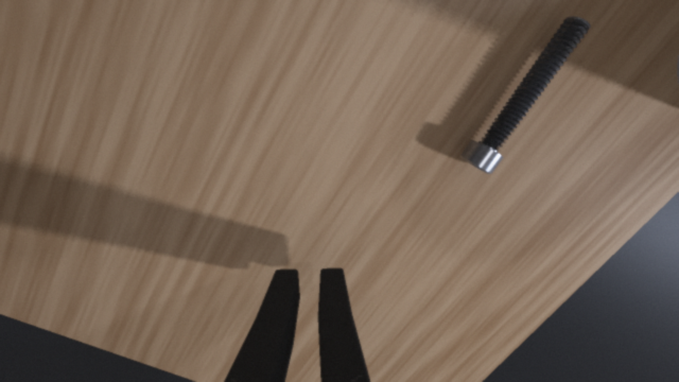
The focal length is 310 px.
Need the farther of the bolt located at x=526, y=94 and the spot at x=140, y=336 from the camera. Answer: spot at x=140, y=336
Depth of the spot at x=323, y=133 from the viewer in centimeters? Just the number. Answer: 11.0
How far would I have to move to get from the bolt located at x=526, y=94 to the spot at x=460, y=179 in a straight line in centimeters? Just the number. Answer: 3.6
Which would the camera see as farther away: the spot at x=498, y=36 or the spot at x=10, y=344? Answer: spot at x=10, y=344
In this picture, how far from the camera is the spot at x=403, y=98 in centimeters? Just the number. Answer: 10.7
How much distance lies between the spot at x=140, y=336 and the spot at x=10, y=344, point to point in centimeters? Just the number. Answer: 5.8
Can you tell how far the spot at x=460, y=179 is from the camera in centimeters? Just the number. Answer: 12.0
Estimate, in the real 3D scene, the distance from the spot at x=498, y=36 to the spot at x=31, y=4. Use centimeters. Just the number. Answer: 14.4
